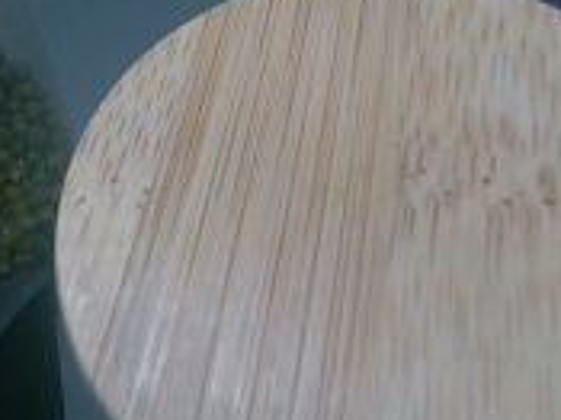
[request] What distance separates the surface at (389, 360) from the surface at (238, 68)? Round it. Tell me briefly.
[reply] Looks like 4 centimeters.
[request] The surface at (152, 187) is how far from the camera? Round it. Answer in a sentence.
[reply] The surface at (152, 187) sits about 7 centimeters away.
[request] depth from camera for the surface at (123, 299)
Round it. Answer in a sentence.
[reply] That's 6 centimeters.
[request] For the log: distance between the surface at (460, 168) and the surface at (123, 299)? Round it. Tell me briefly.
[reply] Looks like 4 centimeters.
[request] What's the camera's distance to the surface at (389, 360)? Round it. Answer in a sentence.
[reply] I'd say 6 centimeters.
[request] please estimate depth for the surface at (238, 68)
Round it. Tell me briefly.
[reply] 8 centimeters.
